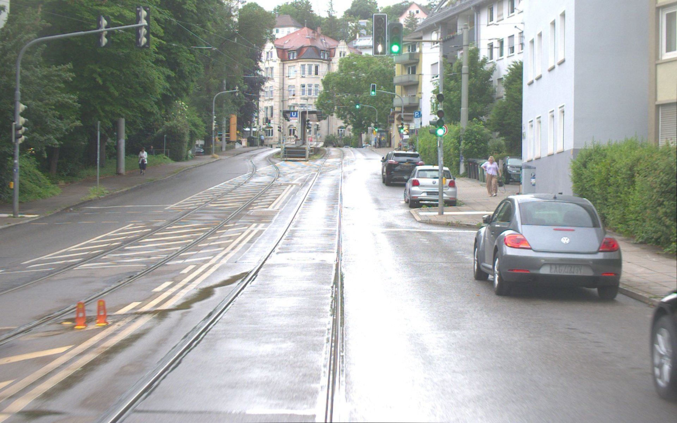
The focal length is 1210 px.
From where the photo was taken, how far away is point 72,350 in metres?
11.4

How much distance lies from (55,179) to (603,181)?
25.2 meters

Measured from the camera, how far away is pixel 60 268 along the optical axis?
839 inches

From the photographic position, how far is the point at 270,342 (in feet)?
39.6

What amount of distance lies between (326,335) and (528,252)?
5389 millimetres

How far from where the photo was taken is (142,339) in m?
12.0

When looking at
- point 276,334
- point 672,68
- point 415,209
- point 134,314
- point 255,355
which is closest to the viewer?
point 255,355

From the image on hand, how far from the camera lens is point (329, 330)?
521 inches

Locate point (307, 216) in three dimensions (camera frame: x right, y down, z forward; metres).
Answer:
(-0.87, 0.28, 36.57)

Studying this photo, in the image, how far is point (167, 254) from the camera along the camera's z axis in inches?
959

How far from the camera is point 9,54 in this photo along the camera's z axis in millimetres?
41579

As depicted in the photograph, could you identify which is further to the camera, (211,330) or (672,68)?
(672,68)

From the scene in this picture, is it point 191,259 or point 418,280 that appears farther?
point 191,259

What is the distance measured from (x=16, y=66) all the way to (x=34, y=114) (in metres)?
2.27

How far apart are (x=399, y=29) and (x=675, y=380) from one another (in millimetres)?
29160

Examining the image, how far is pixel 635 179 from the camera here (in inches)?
1144

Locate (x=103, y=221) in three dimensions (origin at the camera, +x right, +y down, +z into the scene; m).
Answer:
(-6.82, 0.41, 35.39)

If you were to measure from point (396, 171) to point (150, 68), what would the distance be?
12528mm

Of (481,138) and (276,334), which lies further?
(481,138)

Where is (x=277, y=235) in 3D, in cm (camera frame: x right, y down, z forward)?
(-144, 70, 2980)

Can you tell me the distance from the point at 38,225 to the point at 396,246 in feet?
40.3

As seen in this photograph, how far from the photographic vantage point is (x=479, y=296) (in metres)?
17.1

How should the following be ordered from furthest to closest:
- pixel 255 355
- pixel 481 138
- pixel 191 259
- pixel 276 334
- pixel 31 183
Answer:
pixel 481 138 → pixel 31 183 → pixel 191 259 → pixel 276 334 → pixel 255 355
